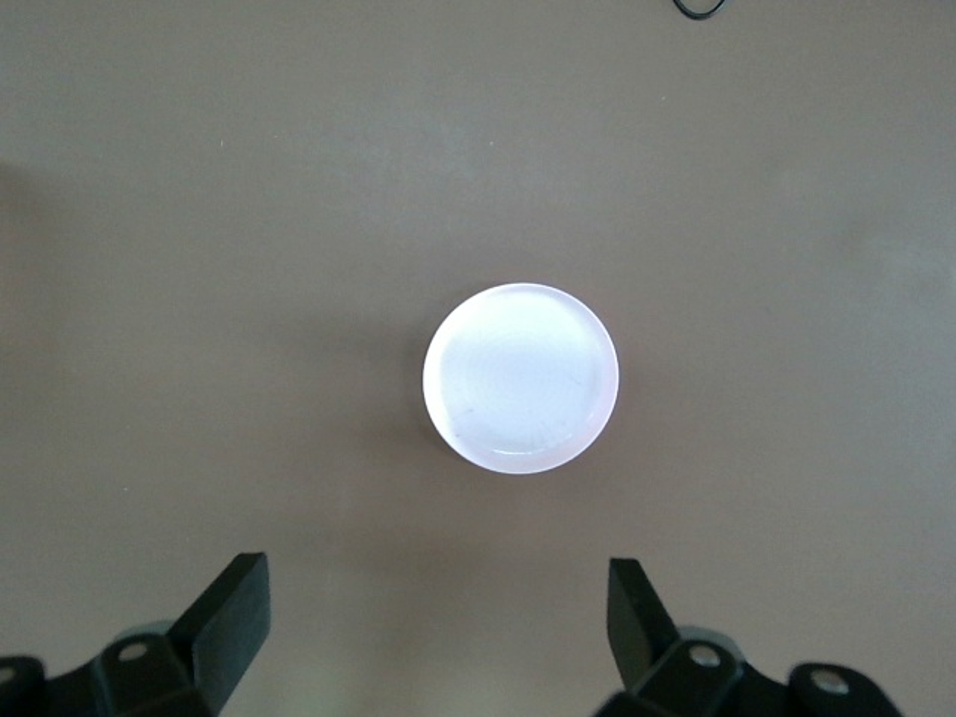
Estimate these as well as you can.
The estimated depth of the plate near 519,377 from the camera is 56.5 centimeters.
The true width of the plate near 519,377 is 18.7 centimeters.
